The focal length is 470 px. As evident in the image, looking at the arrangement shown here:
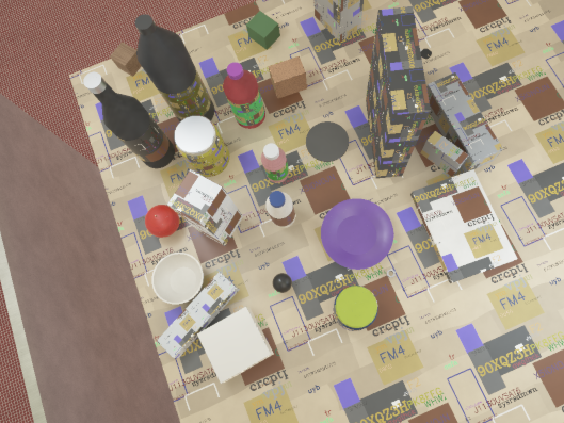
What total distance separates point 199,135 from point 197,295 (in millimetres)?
315

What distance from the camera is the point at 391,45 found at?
744 millimetres

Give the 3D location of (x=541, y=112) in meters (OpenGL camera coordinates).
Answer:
(0.568, 0.217, -0.998)

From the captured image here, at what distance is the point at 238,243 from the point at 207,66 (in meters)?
0.437

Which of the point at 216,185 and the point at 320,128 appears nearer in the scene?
the point at 216,185

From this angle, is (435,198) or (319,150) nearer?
(435,198)

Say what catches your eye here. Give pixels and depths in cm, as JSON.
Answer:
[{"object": "coaster", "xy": [327, 142], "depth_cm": 102.4}]

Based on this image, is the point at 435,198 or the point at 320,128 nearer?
the point at 435,198

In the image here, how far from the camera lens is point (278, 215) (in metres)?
0.898

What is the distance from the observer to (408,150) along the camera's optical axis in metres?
0.858

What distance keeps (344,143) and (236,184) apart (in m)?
0.255

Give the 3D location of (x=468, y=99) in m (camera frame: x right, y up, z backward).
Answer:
(0.387, 0.232, -0.950)

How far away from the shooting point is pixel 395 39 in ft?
2.449

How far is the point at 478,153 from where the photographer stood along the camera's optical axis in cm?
91.7

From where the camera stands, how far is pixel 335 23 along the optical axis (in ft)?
3.447

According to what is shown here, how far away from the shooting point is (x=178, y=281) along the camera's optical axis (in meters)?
0.972

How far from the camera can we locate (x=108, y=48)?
6.230 ft

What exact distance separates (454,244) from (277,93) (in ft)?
1.650
